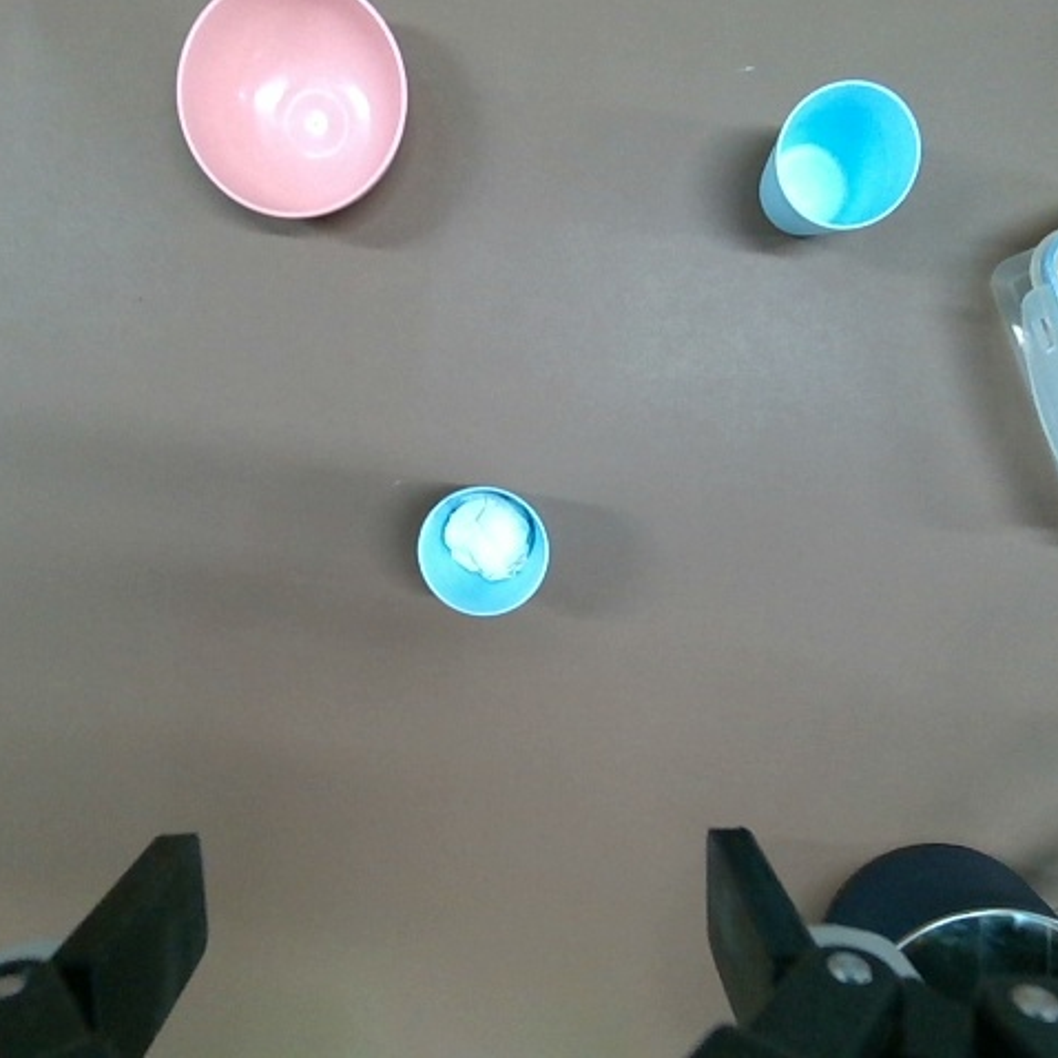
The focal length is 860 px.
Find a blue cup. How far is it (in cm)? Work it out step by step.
Position in the image: (846, 160)
Edges: (839, 83), (839, 231)
Size in the image = 231 - 83 = 148 px
True size ~ 8.5 cm
Distance = focal length * true size / size in the image = 860 * 8.5 / 148 = 49.4 cm
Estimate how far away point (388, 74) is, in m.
0.503
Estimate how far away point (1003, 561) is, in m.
0.569
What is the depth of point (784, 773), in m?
0.601
